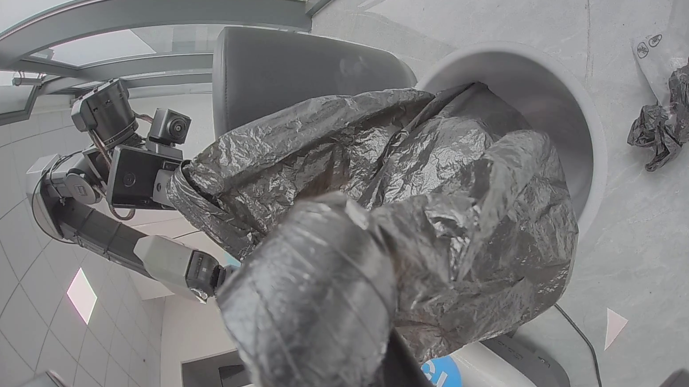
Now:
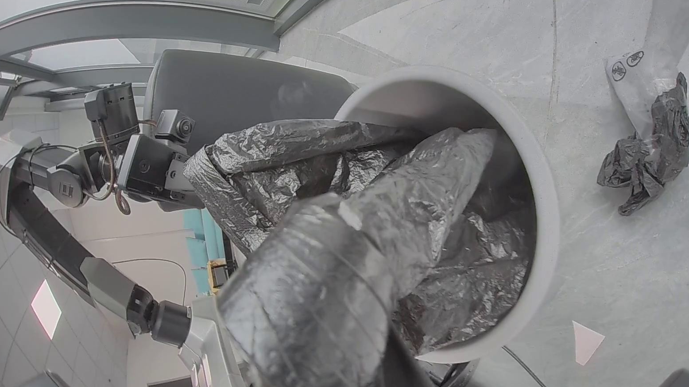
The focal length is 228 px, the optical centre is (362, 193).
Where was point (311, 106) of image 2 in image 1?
[369, 78]
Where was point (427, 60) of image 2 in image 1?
[473, 36]
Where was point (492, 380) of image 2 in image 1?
[536, 332]
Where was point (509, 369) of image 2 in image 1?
[552, 319]
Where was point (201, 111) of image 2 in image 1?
[271, 83]
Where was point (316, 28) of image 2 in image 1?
[353, 7]
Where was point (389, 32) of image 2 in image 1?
[432, 10]
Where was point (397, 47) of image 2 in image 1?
[442, 24]
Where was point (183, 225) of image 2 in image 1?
hidden
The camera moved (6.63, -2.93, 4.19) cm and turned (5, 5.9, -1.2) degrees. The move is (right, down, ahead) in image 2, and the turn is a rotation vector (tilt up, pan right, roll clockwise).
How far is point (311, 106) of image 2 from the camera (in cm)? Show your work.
In image 1: (369, 78)
Lens distortion: too large to triangulate
Depth by eye: about 40.0 cm
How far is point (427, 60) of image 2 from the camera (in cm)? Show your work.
In image 1: (473, 36)
Lens distortion: too large to triangulate
Depth by eye: about 37.5 cm
